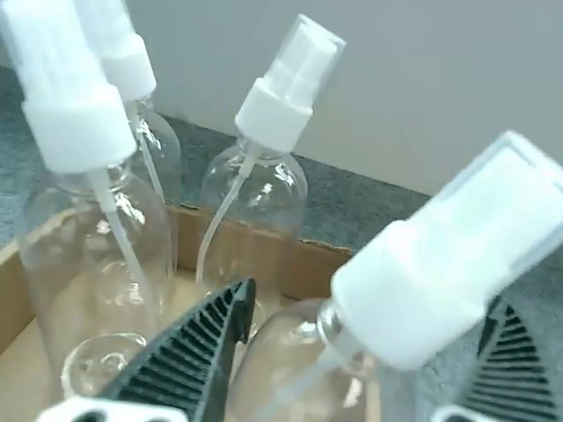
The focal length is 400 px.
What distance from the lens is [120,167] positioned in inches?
4.22

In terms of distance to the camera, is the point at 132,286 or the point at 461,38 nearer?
the point at 132,286

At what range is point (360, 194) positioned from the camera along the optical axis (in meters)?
0.333

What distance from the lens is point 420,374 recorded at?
20.0cm

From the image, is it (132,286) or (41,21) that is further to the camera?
(132,286)

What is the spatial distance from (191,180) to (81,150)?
201mm

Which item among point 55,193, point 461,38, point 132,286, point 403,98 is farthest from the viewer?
point 403,98

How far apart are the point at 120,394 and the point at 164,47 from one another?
12.96 inches

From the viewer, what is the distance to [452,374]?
204 mm

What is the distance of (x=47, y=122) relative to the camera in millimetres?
93

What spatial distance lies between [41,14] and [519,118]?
320 mm

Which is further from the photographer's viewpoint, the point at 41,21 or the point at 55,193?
the point at 55,193

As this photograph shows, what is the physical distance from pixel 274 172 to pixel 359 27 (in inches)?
8.12

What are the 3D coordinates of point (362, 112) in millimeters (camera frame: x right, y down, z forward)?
(60, -83, 332)

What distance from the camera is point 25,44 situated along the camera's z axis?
0.086 m

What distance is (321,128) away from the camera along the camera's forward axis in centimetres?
34.8

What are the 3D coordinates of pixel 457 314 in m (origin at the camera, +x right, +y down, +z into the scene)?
(0.037, 0.023, 0.087)

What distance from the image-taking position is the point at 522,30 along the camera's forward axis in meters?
0.274

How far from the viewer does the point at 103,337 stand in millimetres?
135

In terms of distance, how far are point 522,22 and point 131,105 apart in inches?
10.58

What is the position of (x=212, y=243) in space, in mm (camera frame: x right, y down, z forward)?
(-33, 14, 166)

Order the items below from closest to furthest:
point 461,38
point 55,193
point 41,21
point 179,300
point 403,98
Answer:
point 41,21, point 55,193, point 179,300, point 461,38, point 403,98

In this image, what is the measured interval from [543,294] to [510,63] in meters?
0.165
